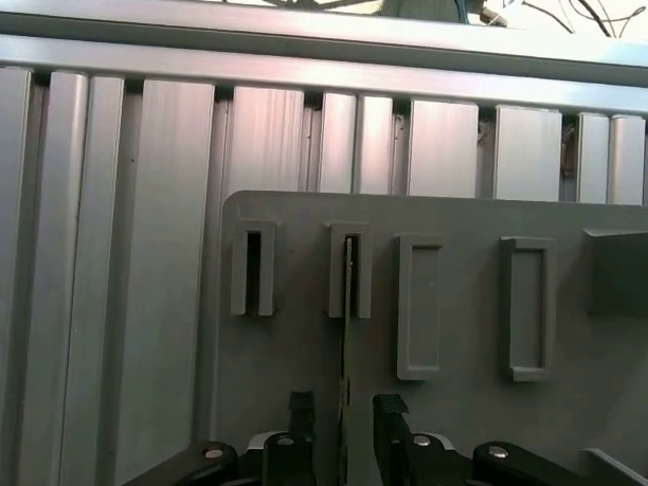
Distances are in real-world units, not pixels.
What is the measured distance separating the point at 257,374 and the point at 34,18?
7.15 inches

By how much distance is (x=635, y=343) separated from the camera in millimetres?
183

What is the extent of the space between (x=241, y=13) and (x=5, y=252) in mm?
147

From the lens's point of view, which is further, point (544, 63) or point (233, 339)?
point (544, 63)

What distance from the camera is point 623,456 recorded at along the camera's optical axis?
7.10 inches

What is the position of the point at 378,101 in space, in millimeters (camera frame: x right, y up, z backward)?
(24, 64, -189)

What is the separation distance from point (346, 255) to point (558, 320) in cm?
10.0

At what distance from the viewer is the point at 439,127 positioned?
19.0 cm

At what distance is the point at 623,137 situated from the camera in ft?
0.641

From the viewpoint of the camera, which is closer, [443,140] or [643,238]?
[643,238]

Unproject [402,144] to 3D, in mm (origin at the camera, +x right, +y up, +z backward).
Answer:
(35, 44, -190)

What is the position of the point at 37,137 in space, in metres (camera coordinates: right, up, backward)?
(-0.127, 0.047, -0.182)

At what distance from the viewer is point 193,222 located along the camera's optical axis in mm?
182

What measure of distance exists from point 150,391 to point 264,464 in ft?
0.319

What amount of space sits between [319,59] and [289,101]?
23 millimetres

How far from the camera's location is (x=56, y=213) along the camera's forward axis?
0.588 ft

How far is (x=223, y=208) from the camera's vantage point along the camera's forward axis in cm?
17.8

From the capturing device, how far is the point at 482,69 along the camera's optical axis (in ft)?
0.638

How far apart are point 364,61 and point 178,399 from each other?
17.1 centimetres

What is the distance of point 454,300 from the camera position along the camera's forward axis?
177 mm
